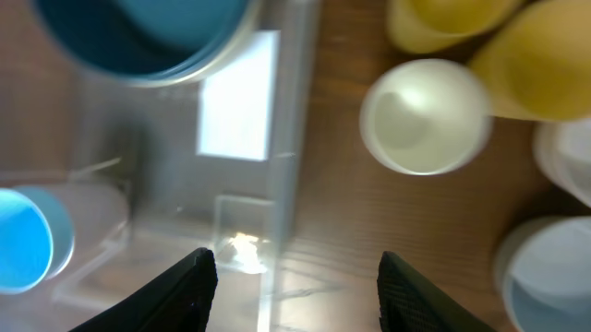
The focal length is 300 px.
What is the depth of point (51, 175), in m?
0.333
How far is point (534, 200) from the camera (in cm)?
26.7
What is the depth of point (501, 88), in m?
0.190
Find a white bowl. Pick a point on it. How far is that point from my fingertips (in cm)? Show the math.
Where the fingertips would meet: pixel (292, 274), depth ≈ 9.5 cm
White bowl: pixel (426, 121), depth ≈ 27.2 cm
Forward = object depth - fingertip depth = 27.2 - 9.5 = 17.7 cm
Right of the fingertips ≈ 12.2 cm
Down from the fingertips ≈ -7.5 cm
Distance = √(forward² + right² + down²) = √(17.7² + 12.2² + (-7.5)²) = 22.8 cm
